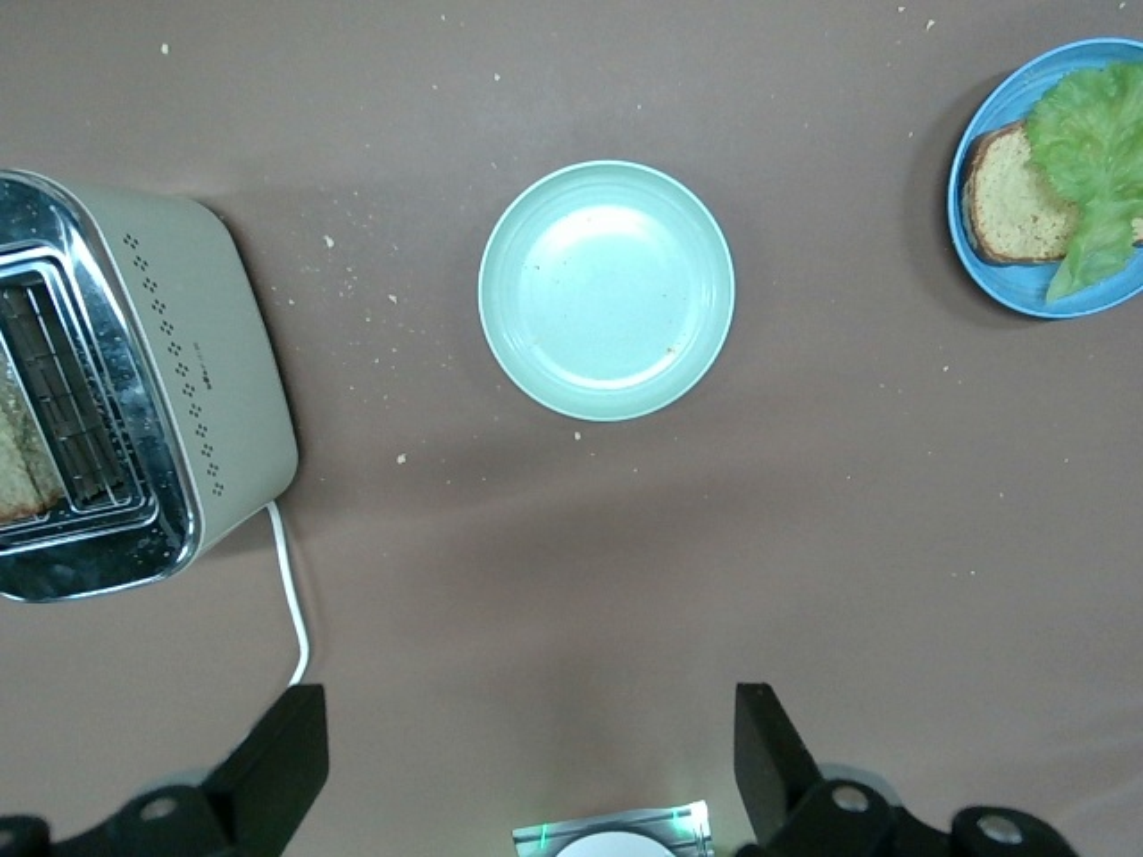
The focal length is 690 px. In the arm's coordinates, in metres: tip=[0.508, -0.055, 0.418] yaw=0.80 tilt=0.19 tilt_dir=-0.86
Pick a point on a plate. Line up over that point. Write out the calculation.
Plate: pixel (604, 299)
Where the gripper would land: (572, 373)
Offset right in the picture ≈ 0.027 m
Offset up in the picture ≈ 0.060 m
Picture right, in the arm's axes = (cos(yaw), sin(yaw)) = (cos(0.80), sin(0.80)) = (0.697, 0.717)
Picture up, in the arm's axes = (-sin(yaw), cos(yaw)) = (-0.717, 0.697)
Move = offset right × picture right + offset up × picture up = 0.027 × (0.697, 0.717) + 0.060 × (-0.717, 0.697) = (-0.024, 0.061) m
Target = tip + move = (0.508, -0.055) + (-0.024, 0.061) = (0.484, 0.006) m
Distance to move = √((-0.024)² + 0.061²) = 0.066 m
Lined up already (within 0.02 m)? 0.066 ≥ 0.02, so no
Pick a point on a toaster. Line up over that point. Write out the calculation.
Toaster: pixel (149, 432)
Where the gripper would land: (572, 373)
Offset right in the picture ≈ -0.243 m
Offset up in the picture ≈ 0.002 m
Picture right, in the arm's axes = (cos(yaw), sin(yaw)) = (cos(0.80), sin(0.80)) = (0.697, 0.717)
Picture up, in the arm's axes = (-sin(yaw), cos(yaw)) = (-0.717, 0.697)
Move = offset right × picture right + offset up × picture up = -0.243 × (0.697, 0.717) + 0.002 × (-0.717, 0.697) = (-0.171, -0.173) m
Target = tip + move = (0.508, -0.055) + (-0.171, -0.173) = (0.337, -0.228) m
Distance to move = √((-0.171)² + (-0.173)²) = 0.243 m
Lined up already (within 0.02 m)? 0.243 ≥ 0.02, so no
